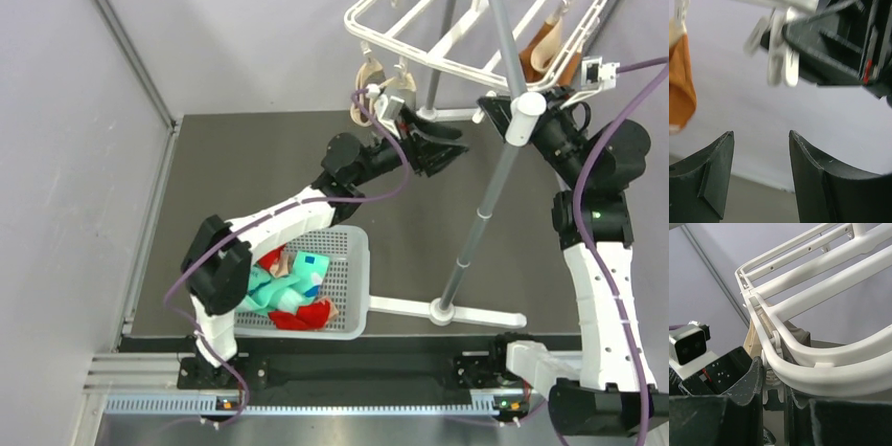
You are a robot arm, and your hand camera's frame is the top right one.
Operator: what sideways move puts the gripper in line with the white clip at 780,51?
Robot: Right 14 mm
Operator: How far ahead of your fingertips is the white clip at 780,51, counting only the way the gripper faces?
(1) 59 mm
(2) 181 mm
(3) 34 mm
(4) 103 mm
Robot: (3)
